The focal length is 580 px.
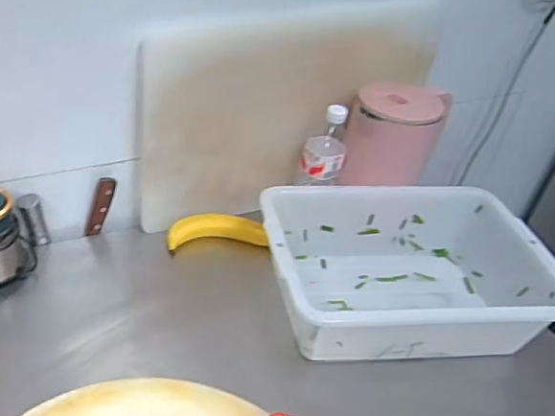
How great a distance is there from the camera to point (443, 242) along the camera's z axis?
104.2cm

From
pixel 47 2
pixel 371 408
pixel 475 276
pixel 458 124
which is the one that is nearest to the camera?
pixel 47 2

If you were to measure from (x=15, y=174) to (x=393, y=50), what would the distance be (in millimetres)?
669

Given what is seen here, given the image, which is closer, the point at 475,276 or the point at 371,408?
the point at 371,408

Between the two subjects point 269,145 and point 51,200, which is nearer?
point 51,200

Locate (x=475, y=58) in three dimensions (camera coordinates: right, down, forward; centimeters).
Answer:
(38.2, -29.5, 124.0)

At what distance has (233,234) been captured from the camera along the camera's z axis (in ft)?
3.205

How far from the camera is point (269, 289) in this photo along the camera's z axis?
94.0 centimetres

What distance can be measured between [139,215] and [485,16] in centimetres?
74.4

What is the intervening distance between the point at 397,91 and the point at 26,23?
59.2 cm

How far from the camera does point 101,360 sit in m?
0.779

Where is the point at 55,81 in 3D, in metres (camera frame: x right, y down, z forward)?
(-0.317, -0.181, 0.792)

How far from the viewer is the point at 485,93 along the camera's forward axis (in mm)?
1304

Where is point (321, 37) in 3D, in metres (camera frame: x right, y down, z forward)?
(0.069, -0.280, 0.984)

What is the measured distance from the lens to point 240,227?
980 mm

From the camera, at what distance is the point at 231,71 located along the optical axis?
935mm

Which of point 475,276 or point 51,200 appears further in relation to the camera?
point 475,276

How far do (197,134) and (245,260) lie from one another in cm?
22.2

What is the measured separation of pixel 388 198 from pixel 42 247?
1.893 feet

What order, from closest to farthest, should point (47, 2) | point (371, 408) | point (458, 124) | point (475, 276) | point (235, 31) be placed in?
point (47, 2)
point (371, 408)
point (235, 31)
point (475, 276)
point (458, 124)

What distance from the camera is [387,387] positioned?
2.801 ft

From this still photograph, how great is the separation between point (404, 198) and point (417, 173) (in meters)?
0.069

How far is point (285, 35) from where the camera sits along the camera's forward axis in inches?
37.42
